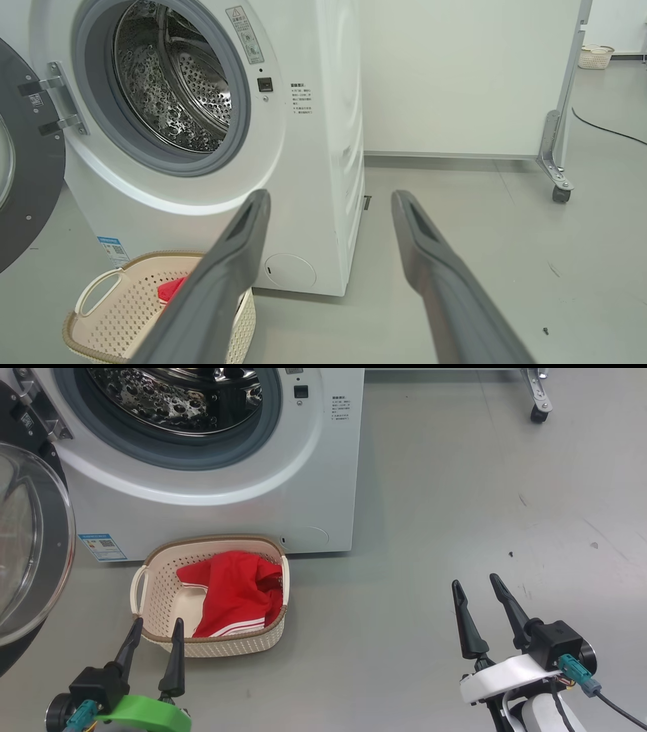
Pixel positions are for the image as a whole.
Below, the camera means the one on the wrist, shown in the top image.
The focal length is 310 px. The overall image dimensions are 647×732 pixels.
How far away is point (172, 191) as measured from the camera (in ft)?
1.93

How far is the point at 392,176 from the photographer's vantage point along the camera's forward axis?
3.640 feet

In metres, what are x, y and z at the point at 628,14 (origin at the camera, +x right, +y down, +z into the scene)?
(2.205, -1.206, 2.172)

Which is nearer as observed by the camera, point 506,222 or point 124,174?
point 124,174

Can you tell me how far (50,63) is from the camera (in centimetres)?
50.8

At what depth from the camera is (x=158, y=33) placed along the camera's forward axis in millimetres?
732

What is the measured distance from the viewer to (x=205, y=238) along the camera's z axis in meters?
0.61

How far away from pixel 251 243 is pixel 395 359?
0.55m

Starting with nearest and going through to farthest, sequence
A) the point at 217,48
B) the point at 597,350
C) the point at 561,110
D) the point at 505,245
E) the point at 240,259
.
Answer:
1. the point at 240,259
2. the point at 217,48
3. the point at 597,350
4. the point at 505,245
5. the point at 561,110

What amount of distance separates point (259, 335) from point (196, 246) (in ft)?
0.72

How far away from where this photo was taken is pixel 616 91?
172.2 centimetres

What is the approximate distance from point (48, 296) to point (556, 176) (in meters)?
1.40

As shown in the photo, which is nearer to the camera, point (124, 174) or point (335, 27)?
point (335, 27)

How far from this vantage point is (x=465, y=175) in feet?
3.49

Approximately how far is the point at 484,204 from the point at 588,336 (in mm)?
434

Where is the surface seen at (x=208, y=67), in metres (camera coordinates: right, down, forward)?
(-0.298, -0.293, 0.789)

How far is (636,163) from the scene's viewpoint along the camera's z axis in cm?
102.4
